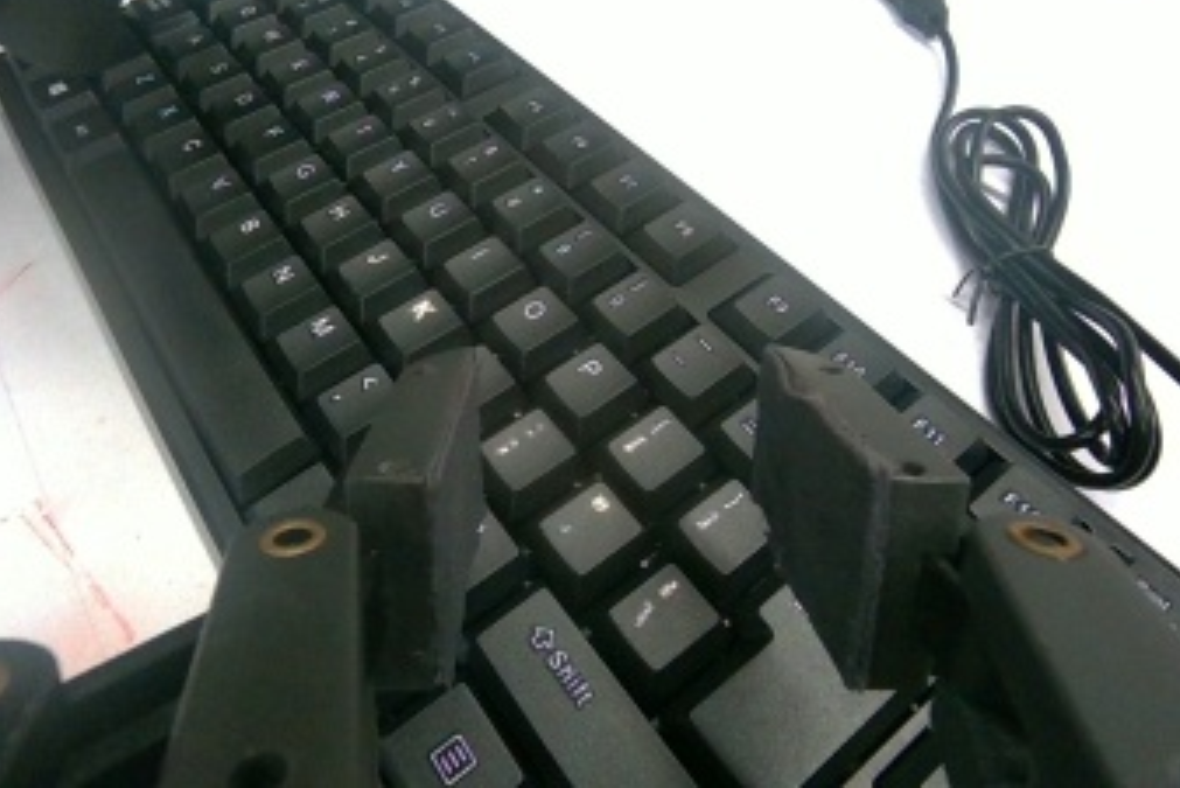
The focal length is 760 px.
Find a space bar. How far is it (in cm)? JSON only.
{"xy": [257, 446], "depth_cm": 14.4}
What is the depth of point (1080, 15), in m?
0.259
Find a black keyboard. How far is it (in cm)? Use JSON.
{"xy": [344, 197], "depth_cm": 18.1}
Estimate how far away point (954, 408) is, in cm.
14.3
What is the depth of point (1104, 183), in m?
0.210
